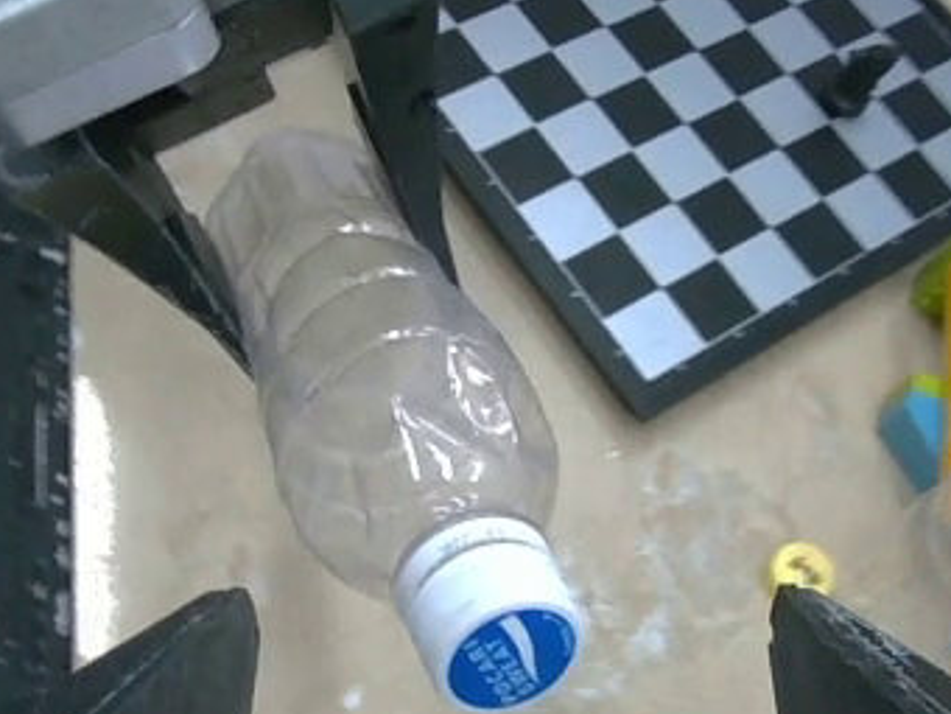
Keeping the gripper fixed, to line up with it the bottle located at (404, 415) would have to be pushed in this view to the right.
The vertical direction in the picture that takes the bottle to the white cap located at (496, 625) is down.
